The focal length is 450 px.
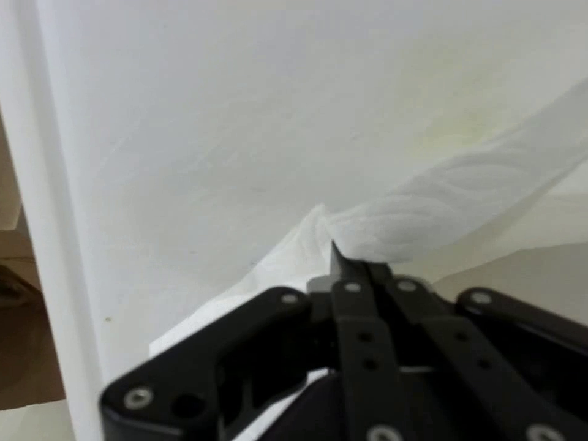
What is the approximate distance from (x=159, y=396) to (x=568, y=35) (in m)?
0.170

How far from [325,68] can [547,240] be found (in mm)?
117

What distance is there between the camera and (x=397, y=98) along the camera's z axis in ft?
0.542

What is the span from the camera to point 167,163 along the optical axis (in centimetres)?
17.4

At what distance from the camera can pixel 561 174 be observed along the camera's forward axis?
0.170 meters

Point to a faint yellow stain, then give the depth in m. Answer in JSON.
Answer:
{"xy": [453, 126], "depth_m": 0.171}

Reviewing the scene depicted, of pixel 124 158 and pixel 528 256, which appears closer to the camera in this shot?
pixel 124 158

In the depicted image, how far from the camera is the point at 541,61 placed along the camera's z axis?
0.531ft

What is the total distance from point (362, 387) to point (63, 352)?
7.52 inches

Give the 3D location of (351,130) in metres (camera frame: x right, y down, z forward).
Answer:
(0.021, -0.034, 0.170)

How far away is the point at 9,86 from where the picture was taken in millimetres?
160

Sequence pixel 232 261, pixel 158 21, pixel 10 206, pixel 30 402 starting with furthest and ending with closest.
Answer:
pixel 30 402, pixel 10 206, pixel 232 261, pixel 158 21

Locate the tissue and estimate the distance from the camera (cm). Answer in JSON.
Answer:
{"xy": [419, 221], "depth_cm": 15.9}

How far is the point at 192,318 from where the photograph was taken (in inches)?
8.17

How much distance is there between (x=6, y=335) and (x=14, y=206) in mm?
272

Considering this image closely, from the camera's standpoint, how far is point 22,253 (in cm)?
41.9

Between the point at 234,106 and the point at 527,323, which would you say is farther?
the point at 234,106

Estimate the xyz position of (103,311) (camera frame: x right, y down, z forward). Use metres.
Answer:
(-0.090, 0.043, 0.207)

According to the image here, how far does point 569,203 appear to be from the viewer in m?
0.181
